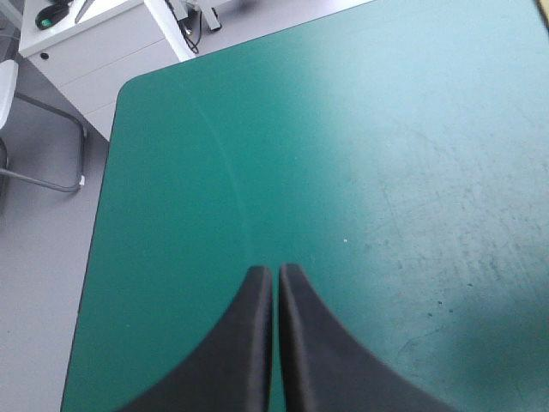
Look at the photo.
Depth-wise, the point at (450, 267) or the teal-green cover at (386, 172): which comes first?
The point at (450, 267).

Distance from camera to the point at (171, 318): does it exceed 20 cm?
Yes.

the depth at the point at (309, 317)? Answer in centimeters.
8.7 cm.

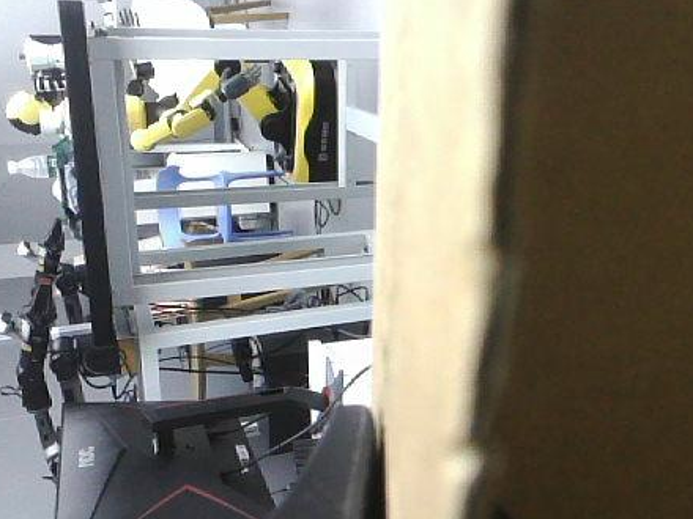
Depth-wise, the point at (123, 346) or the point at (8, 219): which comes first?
The point at (123, 346).

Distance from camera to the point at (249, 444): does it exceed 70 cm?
Yes.

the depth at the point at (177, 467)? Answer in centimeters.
143.5 cm.

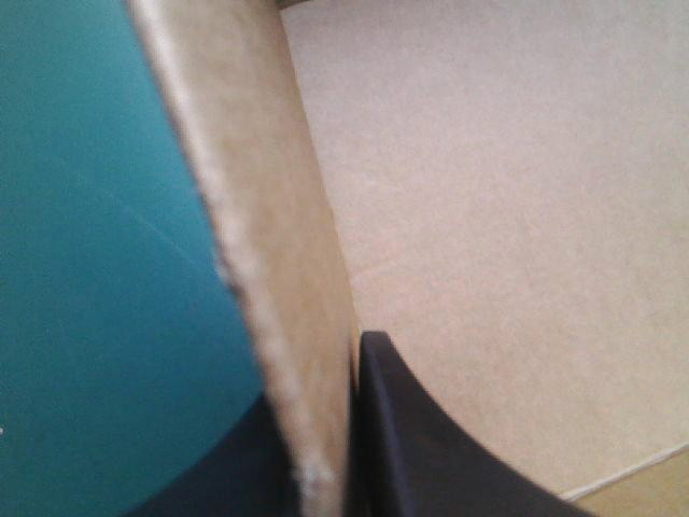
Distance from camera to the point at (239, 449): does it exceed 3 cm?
Yes.

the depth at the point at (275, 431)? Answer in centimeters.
7.8 cm.

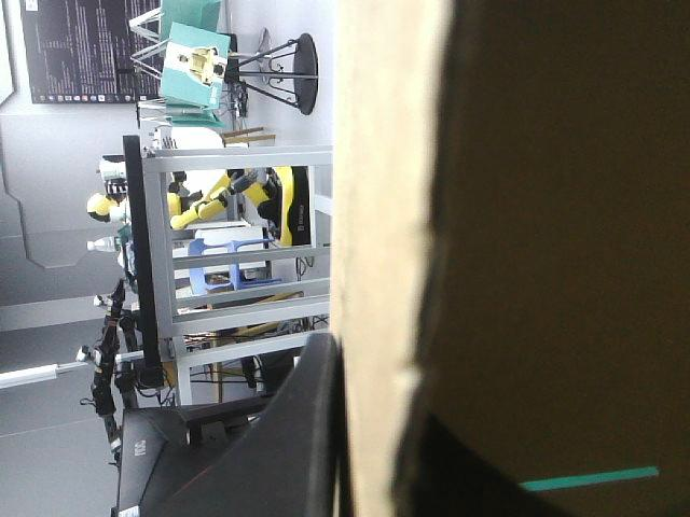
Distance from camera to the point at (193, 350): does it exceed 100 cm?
Yes.

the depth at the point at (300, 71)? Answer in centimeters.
352.9 cm.

